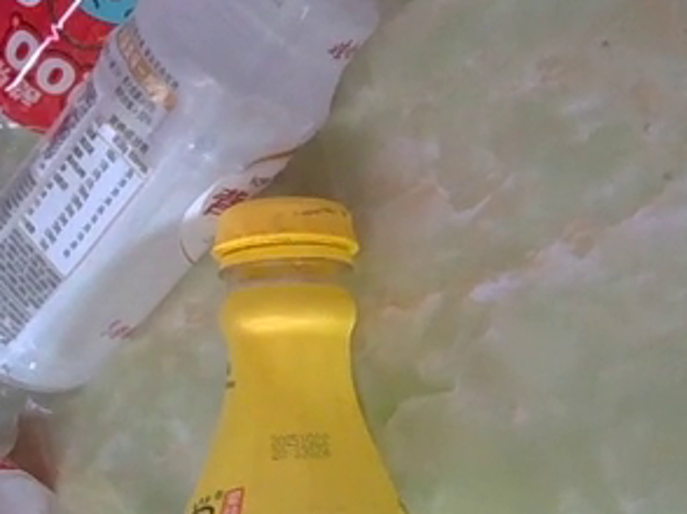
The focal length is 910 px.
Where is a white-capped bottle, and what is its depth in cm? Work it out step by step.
Position in the image: (213, 85)
Edge pixels: (103, 53), (256, 191)
Apparent size = sqrt((256 - 103)^2 + (191 - 53)^2) = 206 px
Actual size ≈ 6.1 cm
Depth = focal length * actual size / apparent size = 910 * 6.1 / 206 = 26.9 cm
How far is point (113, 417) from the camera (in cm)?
34.4
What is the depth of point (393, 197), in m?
0.287
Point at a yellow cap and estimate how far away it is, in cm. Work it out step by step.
Position in the image: (281, 225)
Edge pixels: (217, 233), (351, 228)
Apparent size = sqrt((351 - 217)^2 + (233 - 228)^2) = 134 px
Actual size ≈ 3.9 cm
Depth = focal length * actual size / apparent size = 910 * 3.9 / 134 = 26.5 cm
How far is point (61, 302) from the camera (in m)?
0.282
